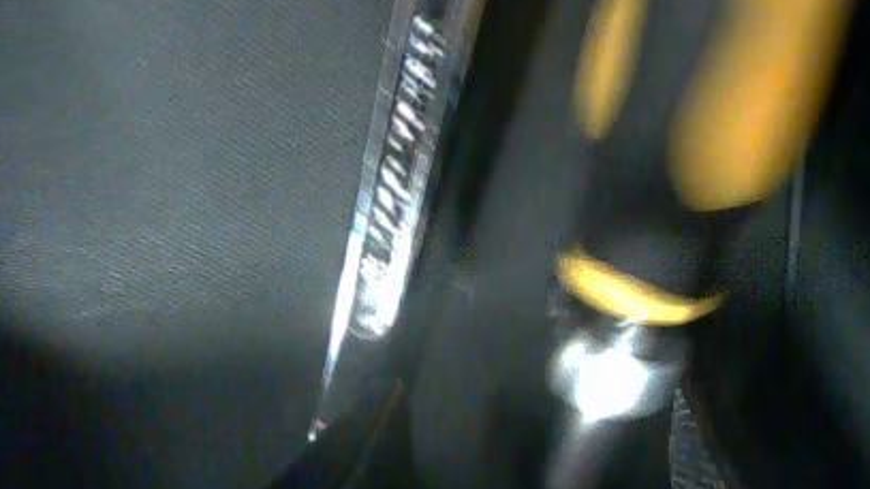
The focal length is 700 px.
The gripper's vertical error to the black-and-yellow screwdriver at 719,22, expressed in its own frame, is 51 mm up.
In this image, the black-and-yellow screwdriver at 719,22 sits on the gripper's right.
